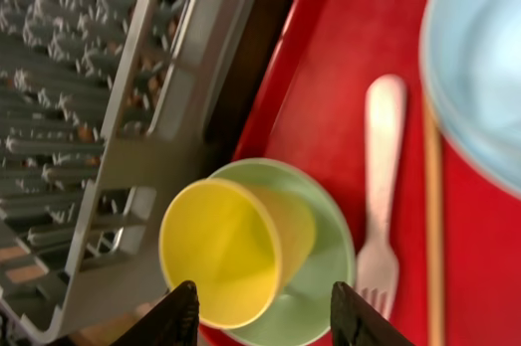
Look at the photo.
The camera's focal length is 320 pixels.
How far does the hand have to reach forward to get level with the red tray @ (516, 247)?
Answer: approx. 0.076 m
Lateral shift needed to align the end effector with the red tray?
Answer: 0.141 m to the right
